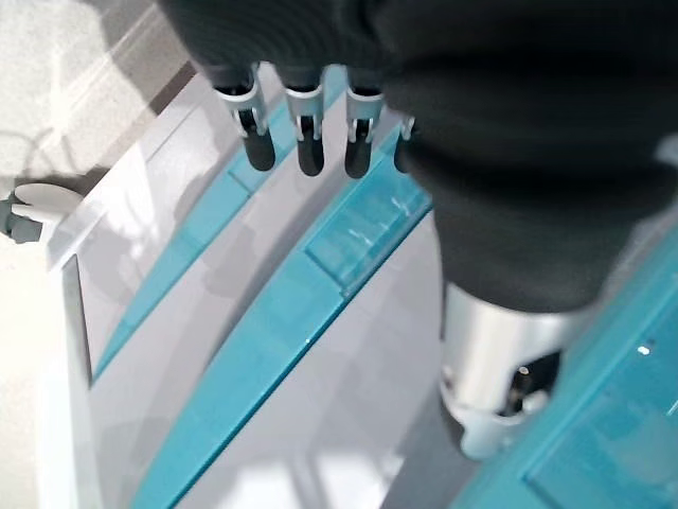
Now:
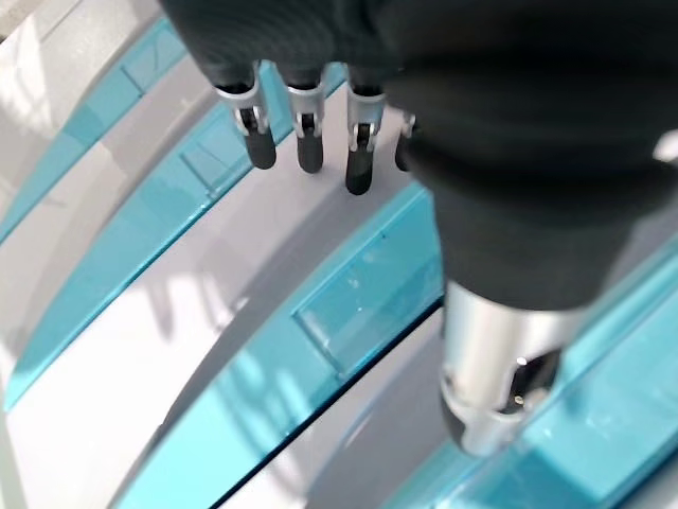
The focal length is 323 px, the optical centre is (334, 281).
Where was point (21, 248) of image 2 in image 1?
[132, 366]
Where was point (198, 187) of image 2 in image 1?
[328, 285]
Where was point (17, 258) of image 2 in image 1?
[127, 377]
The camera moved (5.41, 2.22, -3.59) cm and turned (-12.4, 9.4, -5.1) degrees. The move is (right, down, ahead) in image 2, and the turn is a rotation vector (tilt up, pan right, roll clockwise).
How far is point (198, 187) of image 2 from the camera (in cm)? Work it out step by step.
Same point in image 1: (328, 285)
Lens distortion: small
Corrected for the turn = (328, 285) rotated by (12.4, -9.4, 5.1) degrees = (276, 211)
Shift in x = 276 − 198 = 78 px
Pixels from centre = 276 − 334 = -58 px
Depth = (focal length × move right − pixels from centre × move ahead) / shift = (323 × 5.41 − (-58) × (-3.59)) / 78 = (1747.43 − 208.22) / 78 = 1539.21 / 78 = 19.7 cm
